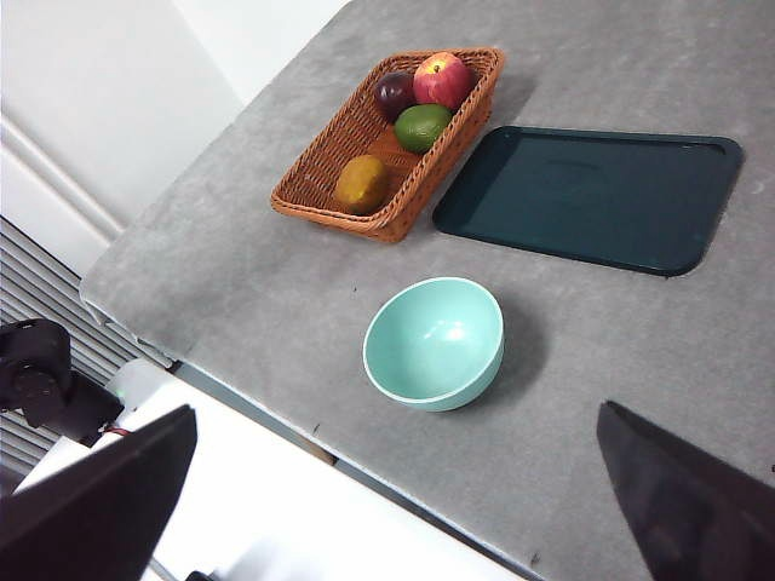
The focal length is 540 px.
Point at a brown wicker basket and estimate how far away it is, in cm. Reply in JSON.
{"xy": [356, 132], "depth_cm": 70.9}
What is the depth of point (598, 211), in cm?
51.8
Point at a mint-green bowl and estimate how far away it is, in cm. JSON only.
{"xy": [434, 339], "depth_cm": 50.1}
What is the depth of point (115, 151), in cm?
146.1
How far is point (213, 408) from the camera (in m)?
0.57
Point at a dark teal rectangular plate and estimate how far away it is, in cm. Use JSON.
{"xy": [623, 200], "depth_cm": 51.3}
